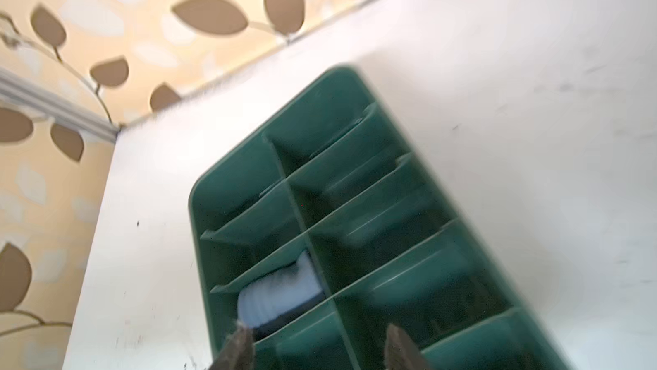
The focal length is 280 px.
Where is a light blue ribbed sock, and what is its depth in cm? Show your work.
Position in the image: (277, 292)
Opposite edges: (267, 274), (289, 310)
Size in pixels = sqrt((289 - 267)^2 + (310 - 274)^2) = 42 px
Physical size: about 4.1 cm
Depth = focal length * physical size / size in pixels = 280 * 4.1 / 42 = 27.3 cm
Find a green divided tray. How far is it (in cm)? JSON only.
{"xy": [195, 202], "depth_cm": 33.9}
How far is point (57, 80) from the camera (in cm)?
55.7
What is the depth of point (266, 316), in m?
0.280
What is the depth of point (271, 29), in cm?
47.8
